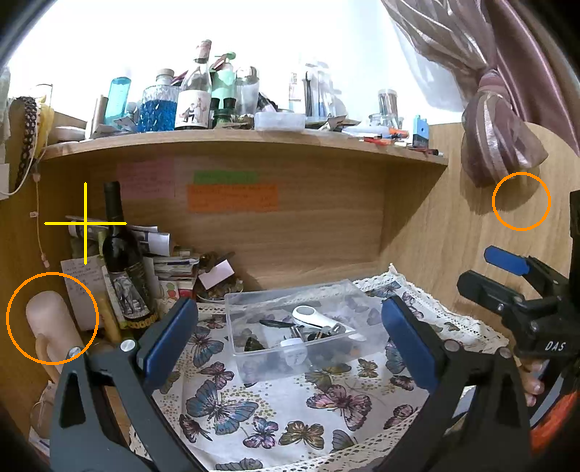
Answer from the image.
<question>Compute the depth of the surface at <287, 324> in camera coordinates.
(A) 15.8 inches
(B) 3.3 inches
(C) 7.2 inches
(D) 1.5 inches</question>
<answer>A</answer>
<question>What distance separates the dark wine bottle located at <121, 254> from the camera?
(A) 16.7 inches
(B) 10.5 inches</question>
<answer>B</answer>
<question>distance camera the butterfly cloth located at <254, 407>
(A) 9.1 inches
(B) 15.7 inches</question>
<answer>A</answer>
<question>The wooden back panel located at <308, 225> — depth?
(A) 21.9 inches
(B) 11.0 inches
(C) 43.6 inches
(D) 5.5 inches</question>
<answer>A</answer>
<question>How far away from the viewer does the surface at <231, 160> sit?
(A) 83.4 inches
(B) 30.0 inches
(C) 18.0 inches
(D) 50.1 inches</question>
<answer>C</answer>
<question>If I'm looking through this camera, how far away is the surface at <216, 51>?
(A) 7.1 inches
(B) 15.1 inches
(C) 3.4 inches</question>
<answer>B</answer>
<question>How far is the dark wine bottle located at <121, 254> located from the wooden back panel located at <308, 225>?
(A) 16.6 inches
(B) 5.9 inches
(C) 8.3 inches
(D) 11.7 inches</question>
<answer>A</answer>
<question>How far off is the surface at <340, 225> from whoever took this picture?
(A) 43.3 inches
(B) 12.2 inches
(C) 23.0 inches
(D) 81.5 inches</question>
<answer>C</answer>
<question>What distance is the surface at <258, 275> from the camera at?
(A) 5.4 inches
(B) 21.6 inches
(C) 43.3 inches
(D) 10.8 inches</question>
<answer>B</answer>
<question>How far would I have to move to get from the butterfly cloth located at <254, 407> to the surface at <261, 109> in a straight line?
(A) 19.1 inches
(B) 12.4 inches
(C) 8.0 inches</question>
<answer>A</answer>
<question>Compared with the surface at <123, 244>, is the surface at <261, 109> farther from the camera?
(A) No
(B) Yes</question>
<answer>B</answer>
